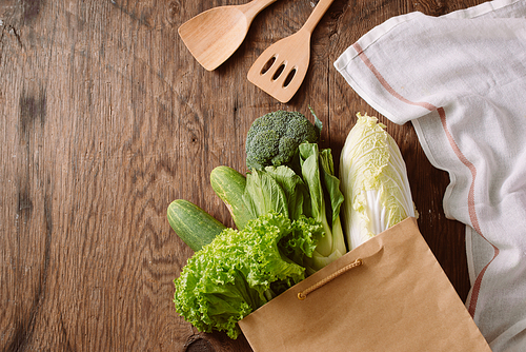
Q1. camera to the paper bag handle at (x=328, y=278) distance pls
Answer in m.
A1. 0.535

Q2. depth from camera for the green cucumber at (x=231, y=193)
Answer in m.
A2. 0.648

Q3. Please report the distance between the lens and the spot at pixel (x=520, y=254). Answer in m.
A3. 0.619

Q4. Compared with the fresh vegetable at (x=243, y=271), is the broccoli floret farther from the camera? True or false?
A4. true

Q5. In this picture, how far from the camera is the spot at pixel (x=405, y=0) in m?
A5. 0.730

Q6. How far off is the spot at pixel (x=503, y=186) from the fresh vegetable at (x=243, y=271) in m?
A6. 0.380

Q7. Is the spot at pixel (x=479, y=278) at less than 0.8 m from the camera? True or false?
A7. true

